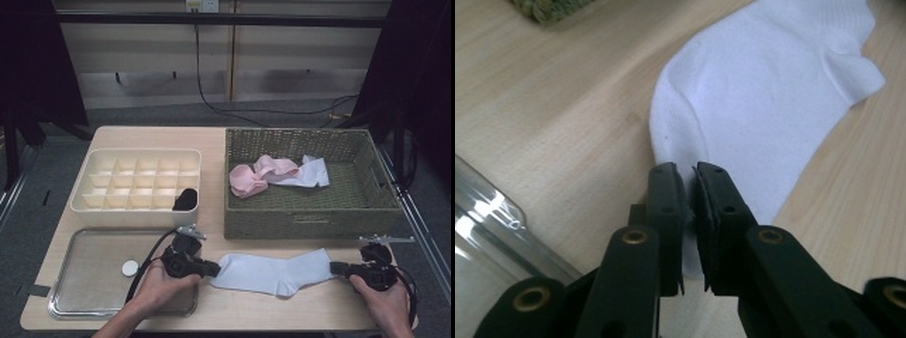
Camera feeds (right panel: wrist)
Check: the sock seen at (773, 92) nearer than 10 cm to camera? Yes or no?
no
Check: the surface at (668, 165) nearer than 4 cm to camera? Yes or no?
no
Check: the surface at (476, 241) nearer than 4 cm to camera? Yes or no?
no
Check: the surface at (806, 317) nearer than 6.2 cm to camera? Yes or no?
yes
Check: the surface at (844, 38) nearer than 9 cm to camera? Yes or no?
no
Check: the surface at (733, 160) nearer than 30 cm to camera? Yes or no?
yes
